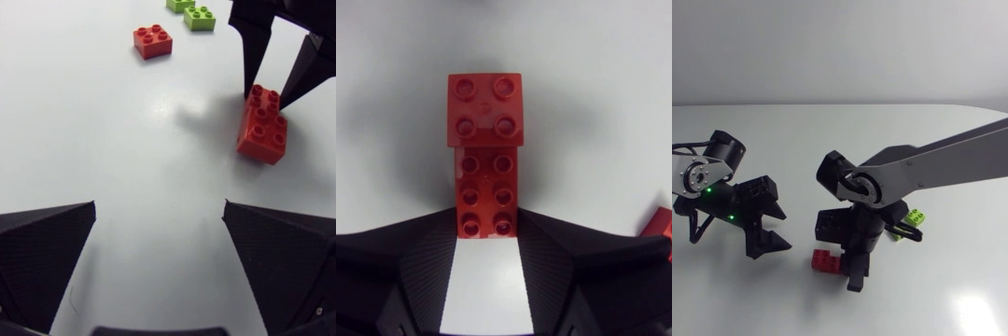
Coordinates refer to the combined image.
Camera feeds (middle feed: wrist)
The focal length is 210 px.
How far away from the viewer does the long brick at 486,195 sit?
~10.6 cm
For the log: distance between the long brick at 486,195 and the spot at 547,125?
~5.0 cm
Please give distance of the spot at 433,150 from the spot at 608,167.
~10.2 cm
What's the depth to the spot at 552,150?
~11.5 cm
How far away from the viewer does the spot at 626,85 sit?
~11.4 cm
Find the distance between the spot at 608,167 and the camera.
~11.7 cm
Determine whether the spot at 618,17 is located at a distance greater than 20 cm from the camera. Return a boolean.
False
